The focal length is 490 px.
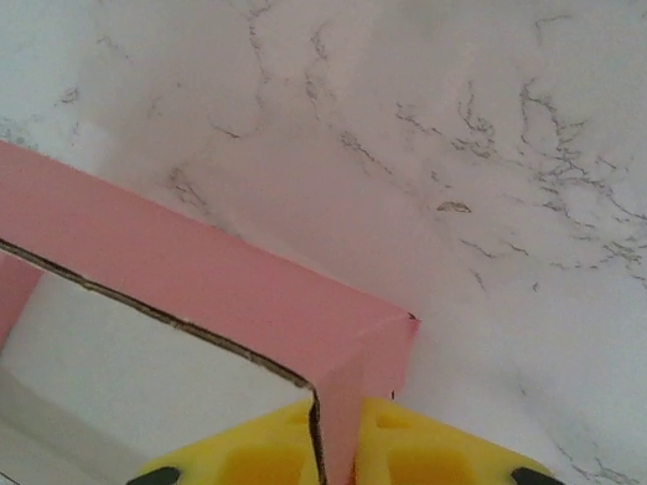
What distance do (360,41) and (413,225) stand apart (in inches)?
3.57

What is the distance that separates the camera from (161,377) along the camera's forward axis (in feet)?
0.870

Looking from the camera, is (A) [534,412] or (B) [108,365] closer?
(A) [534,412]

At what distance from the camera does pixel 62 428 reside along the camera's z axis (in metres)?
0.282

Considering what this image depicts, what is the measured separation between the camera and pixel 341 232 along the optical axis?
0.234 m

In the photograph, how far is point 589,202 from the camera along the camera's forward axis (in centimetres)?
19.9

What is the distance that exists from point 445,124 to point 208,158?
0.399 feet

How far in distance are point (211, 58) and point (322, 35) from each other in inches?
2.42

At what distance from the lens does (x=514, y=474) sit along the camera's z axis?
6.2cm

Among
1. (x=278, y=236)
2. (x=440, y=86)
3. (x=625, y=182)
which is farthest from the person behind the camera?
(x=278, y=236)

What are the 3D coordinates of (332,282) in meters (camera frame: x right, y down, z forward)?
(0.005, 0.019, 0.235)

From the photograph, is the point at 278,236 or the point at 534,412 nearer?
the point at 534,412

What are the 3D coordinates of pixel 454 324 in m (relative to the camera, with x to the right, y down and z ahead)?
(0.059, 0.037, 0.219)

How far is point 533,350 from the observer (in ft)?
0.683

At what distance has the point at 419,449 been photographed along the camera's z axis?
7.1cm

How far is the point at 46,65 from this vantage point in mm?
289

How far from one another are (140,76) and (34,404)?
7.66 inches

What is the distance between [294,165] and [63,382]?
180 millimetres

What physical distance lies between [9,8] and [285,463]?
338mm

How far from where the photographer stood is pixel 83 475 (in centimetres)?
27.9

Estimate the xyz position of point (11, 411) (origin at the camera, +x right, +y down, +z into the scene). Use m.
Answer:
(-0.177, 0.096, 0.285)

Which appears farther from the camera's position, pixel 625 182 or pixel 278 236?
pixel 278 236

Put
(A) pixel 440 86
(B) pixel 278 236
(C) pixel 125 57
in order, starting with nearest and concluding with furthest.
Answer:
(A) pixel 440 86 < (B) pixel 278 236 < (C) pixel 125 57
